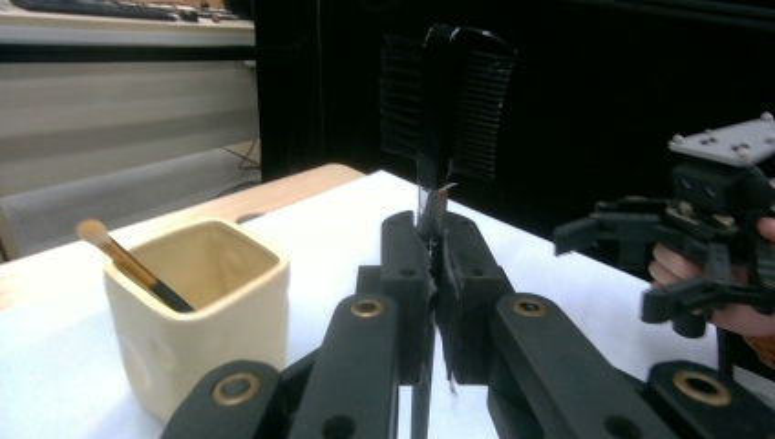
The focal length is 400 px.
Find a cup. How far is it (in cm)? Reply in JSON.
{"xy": [214, 260], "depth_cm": 28.5}
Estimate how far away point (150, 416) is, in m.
0.259
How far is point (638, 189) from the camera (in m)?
1.008
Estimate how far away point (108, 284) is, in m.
0.215
